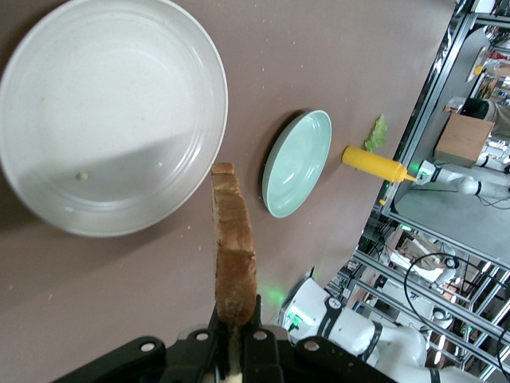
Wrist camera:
Exceeds 3 cm in width: the bread located at x=236, y=266? -> no
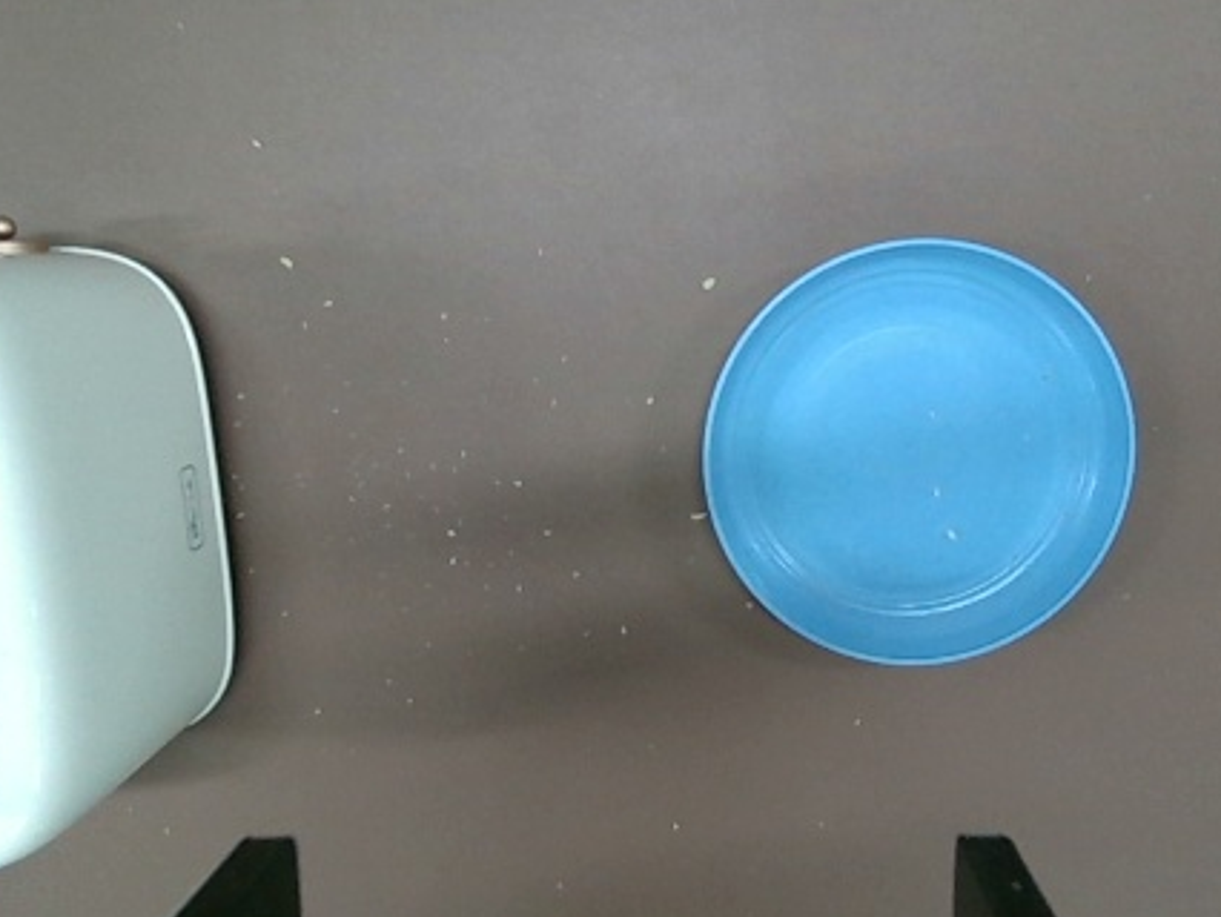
Exceeds 48 cm in width: the blue plate located at x=924, y=428? -> no
